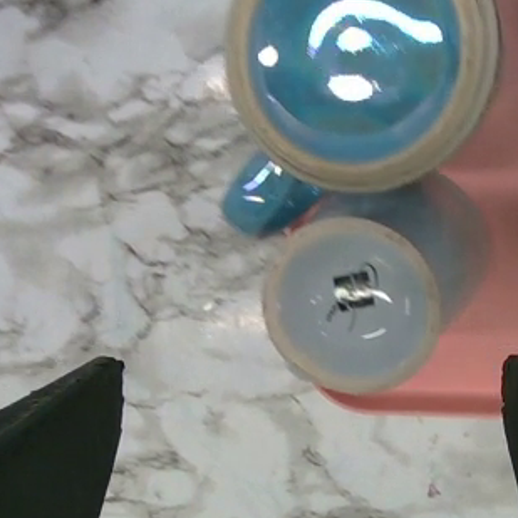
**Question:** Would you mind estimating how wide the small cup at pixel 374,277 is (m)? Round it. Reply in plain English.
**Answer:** The width across the small cup at pixel 374,277 works out to 0.06 m.

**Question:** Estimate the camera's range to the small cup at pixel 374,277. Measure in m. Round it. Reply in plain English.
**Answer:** The estimated depth of the small cup at pixel 374,277 from the camera is 0.24 m.

